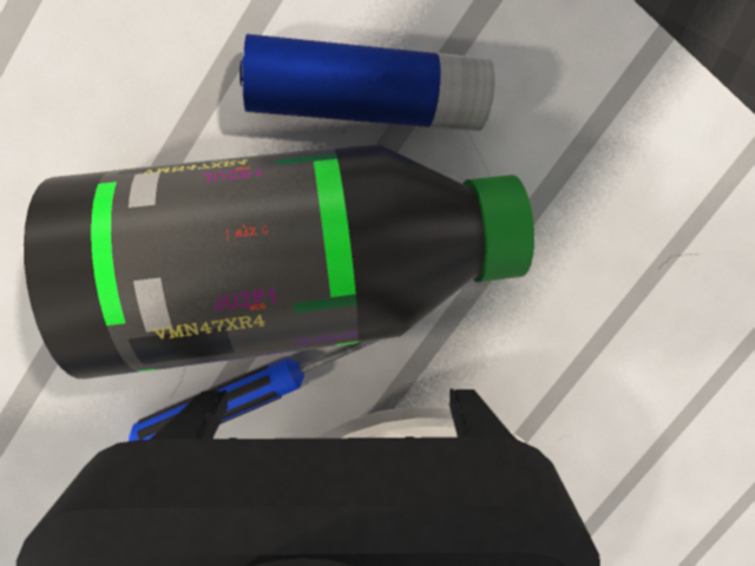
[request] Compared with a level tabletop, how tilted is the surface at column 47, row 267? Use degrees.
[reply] 19°
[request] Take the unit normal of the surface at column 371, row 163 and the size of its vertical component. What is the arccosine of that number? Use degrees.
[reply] 61°
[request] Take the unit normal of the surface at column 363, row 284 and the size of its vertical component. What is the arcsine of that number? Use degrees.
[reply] 83°
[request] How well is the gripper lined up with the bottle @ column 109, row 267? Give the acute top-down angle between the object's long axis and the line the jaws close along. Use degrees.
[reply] 5°
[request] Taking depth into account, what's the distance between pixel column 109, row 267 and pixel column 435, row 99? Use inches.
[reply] 3.8 inches
